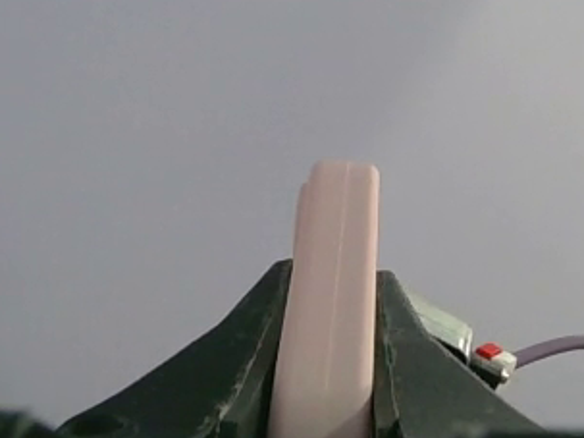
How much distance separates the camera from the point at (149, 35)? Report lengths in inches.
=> 31.6 inches
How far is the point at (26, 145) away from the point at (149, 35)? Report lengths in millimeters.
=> 169 millimeters
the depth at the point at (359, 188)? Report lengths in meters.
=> 0.123 meters
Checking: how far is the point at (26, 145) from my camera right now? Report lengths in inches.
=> 31.3 inches
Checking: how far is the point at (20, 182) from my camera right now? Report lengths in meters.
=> 0.796 meters
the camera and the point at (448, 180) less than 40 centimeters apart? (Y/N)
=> N
